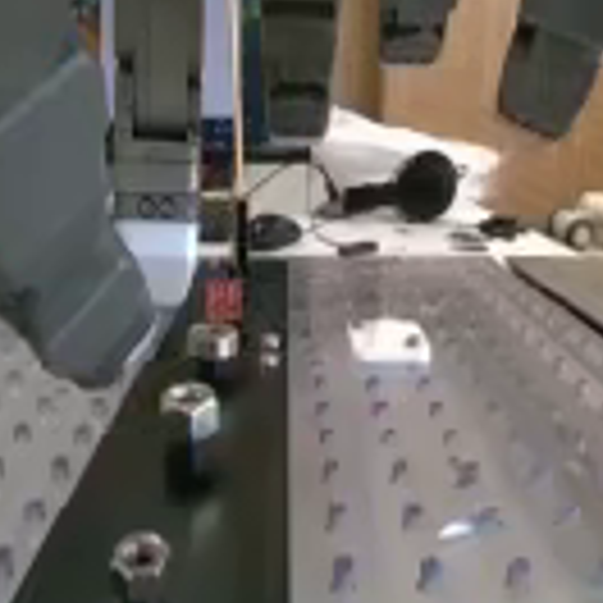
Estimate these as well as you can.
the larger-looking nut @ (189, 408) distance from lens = 20.5 cm
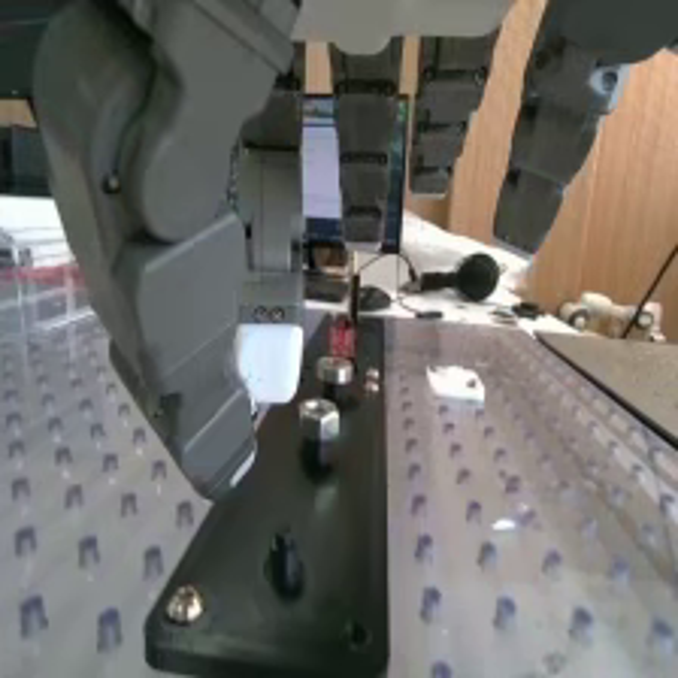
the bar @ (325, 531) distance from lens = 15.5 cm
